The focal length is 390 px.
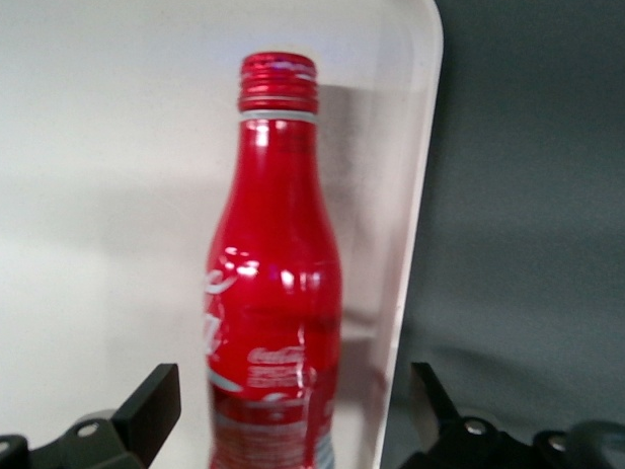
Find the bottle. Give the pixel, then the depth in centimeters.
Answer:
(280, 297), 13.5 centimeters

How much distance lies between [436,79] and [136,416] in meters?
0.17

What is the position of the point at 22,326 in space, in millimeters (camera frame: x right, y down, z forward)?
(-164, 52, 219)

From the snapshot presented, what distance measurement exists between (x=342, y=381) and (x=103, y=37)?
20.8 cm

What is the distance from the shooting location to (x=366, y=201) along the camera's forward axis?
181 millimetres

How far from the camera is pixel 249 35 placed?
18.1 centimetres

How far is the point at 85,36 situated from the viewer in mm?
195

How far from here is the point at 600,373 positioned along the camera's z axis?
173mm

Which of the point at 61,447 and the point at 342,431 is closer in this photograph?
the point at 61,447

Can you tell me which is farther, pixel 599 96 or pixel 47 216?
pixel 47 216

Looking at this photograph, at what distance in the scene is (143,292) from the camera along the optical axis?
0.20m

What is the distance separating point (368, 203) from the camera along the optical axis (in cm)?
18.1

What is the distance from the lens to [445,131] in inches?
6.84

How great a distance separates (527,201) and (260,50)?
0.14 meters

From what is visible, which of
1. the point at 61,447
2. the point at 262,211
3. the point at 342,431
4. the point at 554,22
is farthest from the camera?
the point at 342,431

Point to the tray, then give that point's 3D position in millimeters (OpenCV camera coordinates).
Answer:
(108,145), at (-104, -46, 199)

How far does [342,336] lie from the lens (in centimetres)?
19.0

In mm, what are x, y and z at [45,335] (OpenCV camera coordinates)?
(-150, 57, 217)

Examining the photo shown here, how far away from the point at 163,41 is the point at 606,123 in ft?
0.67
